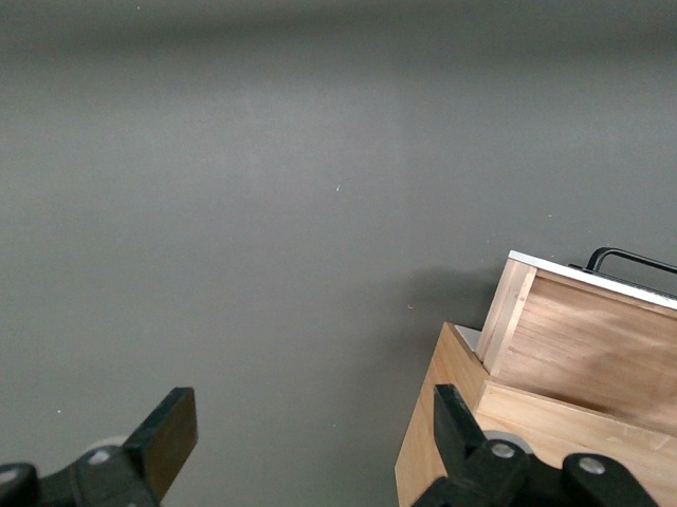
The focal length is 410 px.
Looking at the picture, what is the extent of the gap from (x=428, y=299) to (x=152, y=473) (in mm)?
525

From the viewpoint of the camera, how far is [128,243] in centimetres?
61.7

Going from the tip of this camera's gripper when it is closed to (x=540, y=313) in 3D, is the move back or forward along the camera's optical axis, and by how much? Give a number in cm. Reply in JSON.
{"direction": "forward", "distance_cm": 31.4}

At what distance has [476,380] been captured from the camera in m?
0.435

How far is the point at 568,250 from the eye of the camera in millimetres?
590

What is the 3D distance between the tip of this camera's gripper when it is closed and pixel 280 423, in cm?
53.6

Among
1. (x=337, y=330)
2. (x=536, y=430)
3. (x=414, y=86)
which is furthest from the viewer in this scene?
(x=337, y=330)

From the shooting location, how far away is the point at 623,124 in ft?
1.832

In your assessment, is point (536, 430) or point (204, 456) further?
point (204, 456)

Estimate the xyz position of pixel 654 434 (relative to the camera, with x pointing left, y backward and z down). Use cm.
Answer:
(-31.0, -40.4, 17.6)

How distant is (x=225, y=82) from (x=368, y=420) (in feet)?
1.802

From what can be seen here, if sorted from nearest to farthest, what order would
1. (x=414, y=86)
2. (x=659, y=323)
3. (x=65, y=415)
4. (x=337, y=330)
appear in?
(x=659, y=323) < (x=414, y=86) < (x=337, y=330) < (x=65, y=415)

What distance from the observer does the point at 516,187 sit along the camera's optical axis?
579 mm

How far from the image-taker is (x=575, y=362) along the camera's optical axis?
0.483 meters

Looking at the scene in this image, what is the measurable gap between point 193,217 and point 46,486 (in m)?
0.538

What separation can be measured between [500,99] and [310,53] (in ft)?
0.885

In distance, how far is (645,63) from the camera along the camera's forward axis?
54.5 centimetres

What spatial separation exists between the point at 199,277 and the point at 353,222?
248mm

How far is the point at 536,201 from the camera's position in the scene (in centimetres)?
58.0

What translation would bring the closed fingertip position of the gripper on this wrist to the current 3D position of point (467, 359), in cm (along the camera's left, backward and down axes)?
(-15.7, -31.6, 5.7)

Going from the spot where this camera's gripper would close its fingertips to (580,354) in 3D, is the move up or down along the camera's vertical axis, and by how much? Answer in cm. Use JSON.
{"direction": "down", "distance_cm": 5.2}

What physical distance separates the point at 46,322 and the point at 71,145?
0.282 m

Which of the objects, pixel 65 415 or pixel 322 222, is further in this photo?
pixel 65 415

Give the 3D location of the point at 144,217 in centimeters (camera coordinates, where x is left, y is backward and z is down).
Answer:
(29.5, -60.9, -6.1)

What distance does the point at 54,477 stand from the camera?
0.347 ft

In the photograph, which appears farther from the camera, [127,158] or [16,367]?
[16,367]

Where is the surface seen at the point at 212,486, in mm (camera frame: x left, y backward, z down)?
(216, -678, 381)
